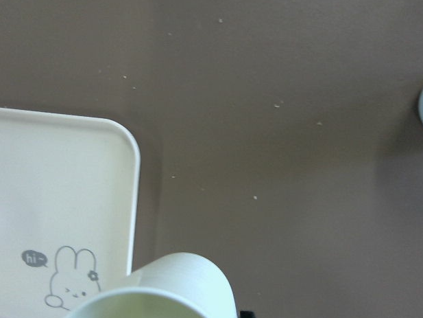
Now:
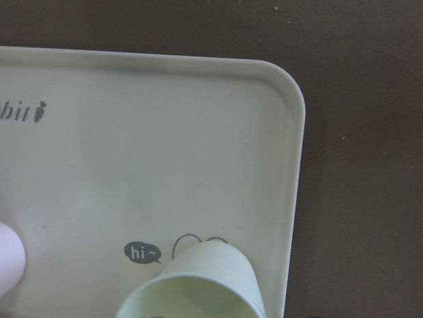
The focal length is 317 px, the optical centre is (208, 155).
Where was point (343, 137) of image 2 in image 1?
[173, 176]
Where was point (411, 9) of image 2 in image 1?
[219, 81]
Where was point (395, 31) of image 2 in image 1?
[208, 97]
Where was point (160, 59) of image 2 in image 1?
[42, 113]
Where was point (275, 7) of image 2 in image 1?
[125, 76]
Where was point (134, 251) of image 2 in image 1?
[28, 257]
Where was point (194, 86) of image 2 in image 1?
[68, 134]
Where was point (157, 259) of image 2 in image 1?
[44, 264]
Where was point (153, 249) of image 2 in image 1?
[42, 256]
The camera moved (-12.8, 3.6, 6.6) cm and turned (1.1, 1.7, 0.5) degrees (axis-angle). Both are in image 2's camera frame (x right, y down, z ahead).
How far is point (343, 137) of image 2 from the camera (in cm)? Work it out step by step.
In image 1: (173, 176)
Lens distortion: small
Corrected for the turn = (173, 176) rotated by (-1.1, -1.7, -0.5) degrees = (164, 183)
Shift in x = 164 − 343 = -179 px
Pixels from centre = 164 − 208 = -44 px
Depth = (focal length × move right − pixels from centre × move ahead) / shift = (317 × (-12.8) − (-44) × 6.6) / (-179) = (-4057.6 − (-290.4)) / (-179) = -3767.2 / (-179) = 21.0 cm
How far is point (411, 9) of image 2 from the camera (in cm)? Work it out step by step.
In image 1: (219, 81)
Lens distortion: small
Corrected for the turn = (219, 81) rotated by (-1.1, -1.7, -0.5) degrees = (209, 87)
Shift in x = 209 − 411 = -202 px
Pixels from centre = 209 − 208 = 1 px
Depth = (focal length × move right − pixels from centre × move ahead) / shift = (317 × (-12.8) − 1 × 6.6) / (-202) = (-4057.6 − 6.6) / (-202) = -4064.2 / (-202) = 20.1 cm
